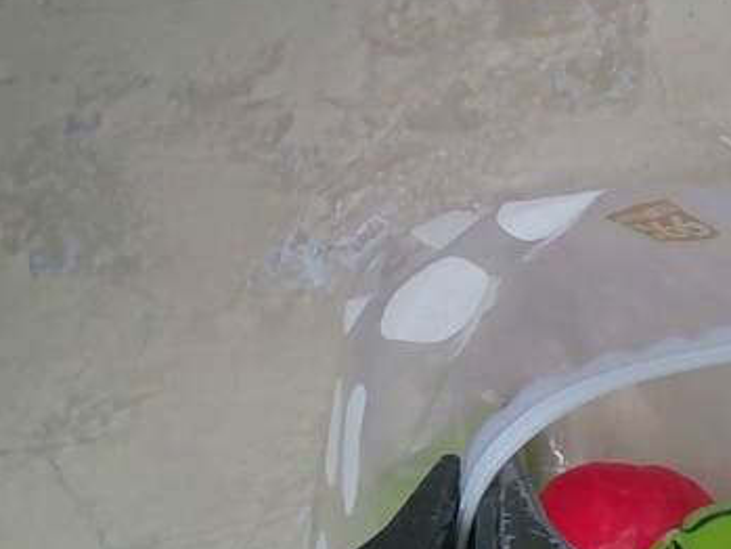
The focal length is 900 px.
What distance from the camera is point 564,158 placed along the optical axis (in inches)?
15.64

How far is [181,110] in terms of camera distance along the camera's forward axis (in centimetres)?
50.6

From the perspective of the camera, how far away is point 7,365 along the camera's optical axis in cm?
51.5

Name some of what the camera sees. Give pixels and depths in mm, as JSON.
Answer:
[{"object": "counter", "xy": [256, 57], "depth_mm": 493}]

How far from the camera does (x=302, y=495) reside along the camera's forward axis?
0.414m

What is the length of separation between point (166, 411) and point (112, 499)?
0.165 feet

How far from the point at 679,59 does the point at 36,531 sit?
1.264 ft

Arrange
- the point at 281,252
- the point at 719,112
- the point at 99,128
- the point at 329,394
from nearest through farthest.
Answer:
the point at 719,112, the point at 329,394, the point at 281,252, the point at 99,128

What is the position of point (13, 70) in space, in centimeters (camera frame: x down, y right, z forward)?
(-11.8, -20.0, 57.3)

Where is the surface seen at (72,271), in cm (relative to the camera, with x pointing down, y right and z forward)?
(-0.1, -15.2, 51.2)

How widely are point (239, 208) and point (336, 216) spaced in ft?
0.184

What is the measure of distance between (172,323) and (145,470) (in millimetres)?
73

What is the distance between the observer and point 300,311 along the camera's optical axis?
0.440m

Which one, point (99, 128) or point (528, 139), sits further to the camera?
point (99, 128)

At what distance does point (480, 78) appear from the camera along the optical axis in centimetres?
42.7

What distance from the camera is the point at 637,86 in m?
0.390

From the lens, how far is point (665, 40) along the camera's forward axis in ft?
1.278
